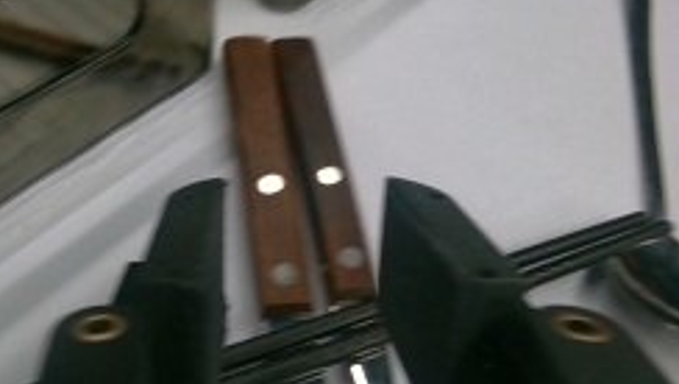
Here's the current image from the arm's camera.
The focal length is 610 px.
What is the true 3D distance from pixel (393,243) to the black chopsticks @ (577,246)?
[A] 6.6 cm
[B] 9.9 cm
B
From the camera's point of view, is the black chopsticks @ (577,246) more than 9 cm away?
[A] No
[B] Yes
B
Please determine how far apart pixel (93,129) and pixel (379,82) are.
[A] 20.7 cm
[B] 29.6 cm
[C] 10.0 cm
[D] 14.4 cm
C
